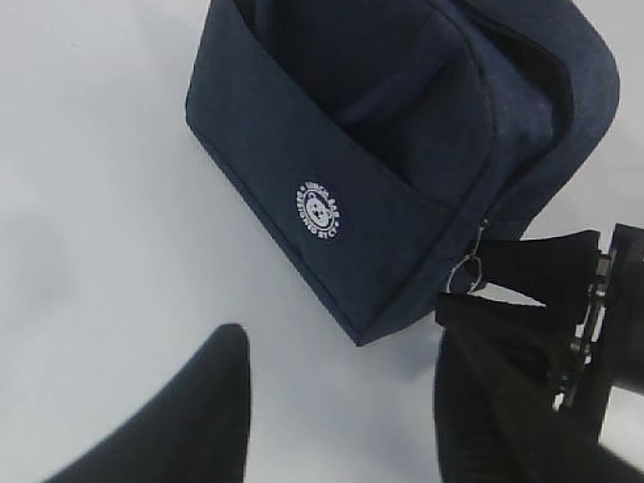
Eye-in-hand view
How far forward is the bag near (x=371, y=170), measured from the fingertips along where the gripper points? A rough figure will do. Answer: Roughly 8 in.
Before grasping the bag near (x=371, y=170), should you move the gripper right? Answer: Yes.
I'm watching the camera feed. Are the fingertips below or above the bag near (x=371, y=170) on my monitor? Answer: Below.
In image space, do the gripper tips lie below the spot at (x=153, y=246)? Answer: Yes.
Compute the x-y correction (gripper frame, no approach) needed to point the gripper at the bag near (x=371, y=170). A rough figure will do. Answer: Right by 1 in, down by 1 in.
